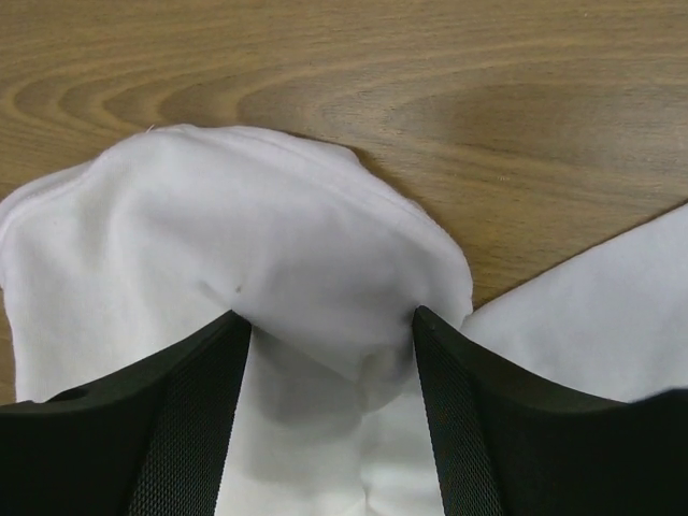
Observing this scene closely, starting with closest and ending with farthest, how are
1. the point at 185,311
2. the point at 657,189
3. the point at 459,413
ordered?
the point at 459,413, the point at 657,189, the point at 185,311

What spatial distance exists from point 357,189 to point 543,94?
65mm

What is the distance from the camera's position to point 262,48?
0.15 m

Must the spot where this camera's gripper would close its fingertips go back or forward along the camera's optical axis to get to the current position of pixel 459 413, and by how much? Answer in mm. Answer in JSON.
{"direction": "back", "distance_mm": 57}

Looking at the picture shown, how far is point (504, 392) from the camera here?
0.243ft

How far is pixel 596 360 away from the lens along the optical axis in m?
0.14

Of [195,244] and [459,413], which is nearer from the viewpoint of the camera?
[459,413]

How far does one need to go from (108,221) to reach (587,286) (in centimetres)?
16.9

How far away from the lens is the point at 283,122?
155 millimetres

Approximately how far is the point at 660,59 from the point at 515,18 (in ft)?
0.14

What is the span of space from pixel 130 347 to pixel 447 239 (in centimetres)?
12.4

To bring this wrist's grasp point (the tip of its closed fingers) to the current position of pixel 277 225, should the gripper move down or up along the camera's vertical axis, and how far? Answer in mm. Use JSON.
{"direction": "up", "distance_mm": 31}

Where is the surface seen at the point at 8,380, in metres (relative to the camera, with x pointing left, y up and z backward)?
(0.195, -0.067, -0.240)

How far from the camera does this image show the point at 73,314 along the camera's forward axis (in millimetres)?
159

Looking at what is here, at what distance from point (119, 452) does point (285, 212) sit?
87mm

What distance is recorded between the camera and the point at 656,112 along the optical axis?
0.12 metres

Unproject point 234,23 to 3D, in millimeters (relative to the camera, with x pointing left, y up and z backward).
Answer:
(40, 87, -151)

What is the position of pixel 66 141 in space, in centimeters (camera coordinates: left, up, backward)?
(12.5, 5.4, -18.5)

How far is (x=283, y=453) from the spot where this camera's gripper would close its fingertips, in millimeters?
54

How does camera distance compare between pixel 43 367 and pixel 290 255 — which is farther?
pixel 43 367

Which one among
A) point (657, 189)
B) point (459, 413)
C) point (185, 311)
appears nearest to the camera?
point (459, 413)

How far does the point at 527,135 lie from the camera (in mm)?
134

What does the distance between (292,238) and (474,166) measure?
2.57 inches

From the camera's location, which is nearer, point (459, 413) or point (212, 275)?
point (459, 413)

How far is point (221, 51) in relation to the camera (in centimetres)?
15.5

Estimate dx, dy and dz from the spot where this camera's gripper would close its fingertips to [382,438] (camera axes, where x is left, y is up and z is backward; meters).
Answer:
(-0.019, -0.045, -0.004)

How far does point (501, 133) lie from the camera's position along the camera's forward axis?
0.14m
